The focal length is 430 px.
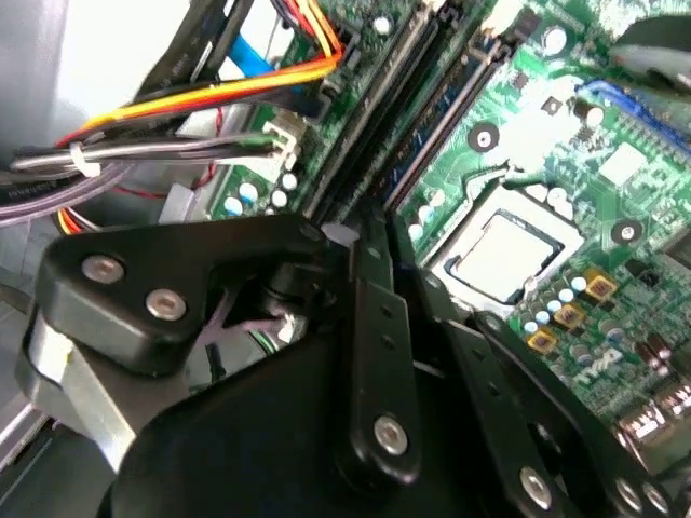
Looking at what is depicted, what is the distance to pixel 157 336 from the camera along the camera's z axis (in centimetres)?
6.6

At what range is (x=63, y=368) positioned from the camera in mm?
73

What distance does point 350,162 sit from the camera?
166mm

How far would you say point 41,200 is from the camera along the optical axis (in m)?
0.13

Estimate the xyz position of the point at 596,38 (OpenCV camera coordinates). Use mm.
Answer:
(86, -74, 143)

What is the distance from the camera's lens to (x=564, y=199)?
0.559 ft

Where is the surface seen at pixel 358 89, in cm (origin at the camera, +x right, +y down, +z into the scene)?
(0.5, -6.1, 15.7)

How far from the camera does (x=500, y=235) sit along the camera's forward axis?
17.8cm

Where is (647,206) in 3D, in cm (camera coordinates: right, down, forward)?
(12.2, -2.0, 17.1)

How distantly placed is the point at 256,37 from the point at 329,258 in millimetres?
101

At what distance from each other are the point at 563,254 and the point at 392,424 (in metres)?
0.14

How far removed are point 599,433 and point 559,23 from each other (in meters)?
0.13

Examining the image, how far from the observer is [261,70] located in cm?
12.4

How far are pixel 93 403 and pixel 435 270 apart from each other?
0.480 feet

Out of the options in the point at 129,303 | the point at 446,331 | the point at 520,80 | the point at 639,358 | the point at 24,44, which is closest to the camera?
the point at 129,303

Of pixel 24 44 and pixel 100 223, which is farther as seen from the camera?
pixel 100 223

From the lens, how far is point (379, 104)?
0.504ft

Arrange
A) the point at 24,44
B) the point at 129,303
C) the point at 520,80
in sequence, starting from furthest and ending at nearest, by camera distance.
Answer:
1. the point at 24,44
2. the point at 520,80
3. the point at 129,303

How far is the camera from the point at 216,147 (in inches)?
5.17

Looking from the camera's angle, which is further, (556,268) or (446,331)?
(556,268)

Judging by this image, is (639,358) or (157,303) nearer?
(157,303)

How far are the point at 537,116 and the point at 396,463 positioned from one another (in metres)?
0.14

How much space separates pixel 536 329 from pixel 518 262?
3.8 cm
